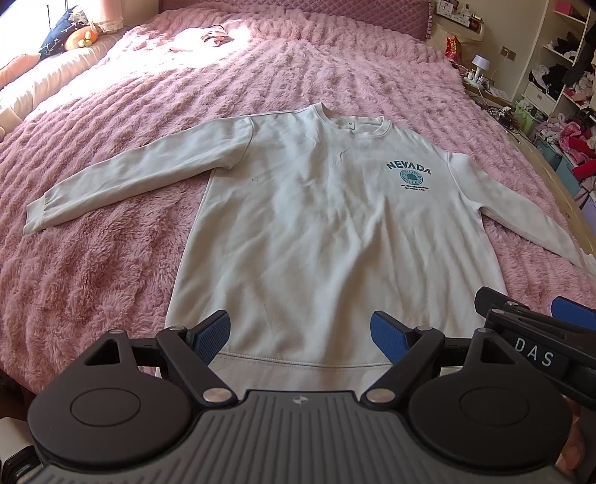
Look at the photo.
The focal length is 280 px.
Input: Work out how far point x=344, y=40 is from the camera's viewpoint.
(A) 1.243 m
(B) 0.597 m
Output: A
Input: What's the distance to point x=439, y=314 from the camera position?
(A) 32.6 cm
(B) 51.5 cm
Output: A
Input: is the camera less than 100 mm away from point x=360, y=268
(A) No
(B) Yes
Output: A
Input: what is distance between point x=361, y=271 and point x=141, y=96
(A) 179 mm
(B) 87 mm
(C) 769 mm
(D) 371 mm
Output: C
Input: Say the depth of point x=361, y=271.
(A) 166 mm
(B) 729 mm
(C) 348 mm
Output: C
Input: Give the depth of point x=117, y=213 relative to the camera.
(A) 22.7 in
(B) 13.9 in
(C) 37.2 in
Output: B
